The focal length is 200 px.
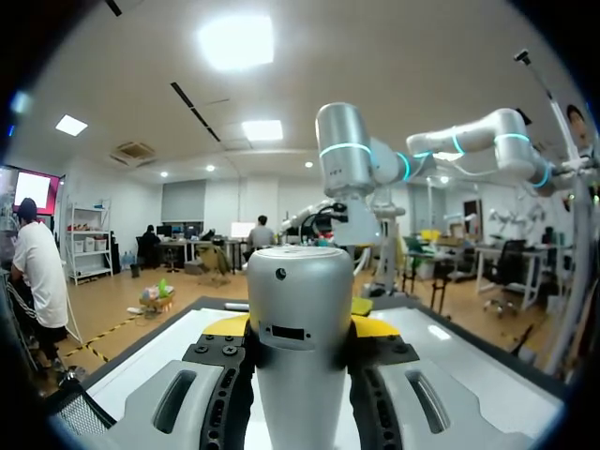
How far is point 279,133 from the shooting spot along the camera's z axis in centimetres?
297.5

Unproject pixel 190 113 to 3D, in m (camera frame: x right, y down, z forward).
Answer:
(-1.598, -1.656, 2.081)

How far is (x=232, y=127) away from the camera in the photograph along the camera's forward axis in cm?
269.8

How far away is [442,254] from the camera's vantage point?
1.747 m

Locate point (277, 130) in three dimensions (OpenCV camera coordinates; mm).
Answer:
(-449, -1633, 2888)

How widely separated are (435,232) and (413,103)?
299.4cm

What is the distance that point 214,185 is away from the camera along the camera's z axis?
4760 millimetres

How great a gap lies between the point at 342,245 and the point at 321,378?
0.841 ft

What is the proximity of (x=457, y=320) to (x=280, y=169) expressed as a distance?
456.4 cm

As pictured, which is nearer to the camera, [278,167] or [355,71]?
[355,71]

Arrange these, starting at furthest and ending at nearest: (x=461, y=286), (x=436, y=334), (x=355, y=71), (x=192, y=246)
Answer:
(x=192, y=246)
(x=461, y=286)
(x=355, y=71)
(x=436, y=334)

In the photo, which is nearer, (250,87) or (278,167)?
(250,87)

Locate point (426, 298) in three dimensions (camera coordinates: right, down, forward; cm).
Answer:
(171.4, 94.3, 232.4)

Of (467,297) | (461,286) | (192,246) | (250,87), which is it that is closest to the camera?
(250,87)

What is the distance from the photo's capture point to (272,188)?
478.3 cm

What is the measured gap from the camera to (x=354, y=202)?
321mm

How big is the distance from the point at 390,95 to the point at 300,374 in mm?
2728

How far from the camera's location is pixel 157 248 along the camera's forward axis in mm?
4119

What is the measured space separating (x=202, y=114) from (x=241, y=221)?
2913mm

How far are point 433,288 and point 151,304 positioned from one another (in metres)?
3.096

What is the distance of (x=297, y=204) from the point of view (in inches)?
189.09

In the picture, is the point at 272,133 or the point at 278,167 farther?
the point at 278,167

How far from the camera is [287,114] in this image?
250.0 cm
